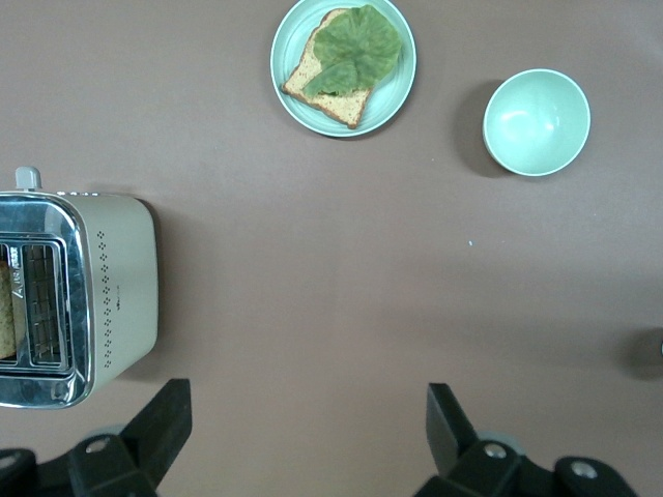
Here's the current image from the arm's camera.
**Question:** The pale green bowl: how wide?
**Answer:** About 0.136m.

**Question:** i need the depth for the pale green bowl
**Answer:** About 0.555m from the camera.

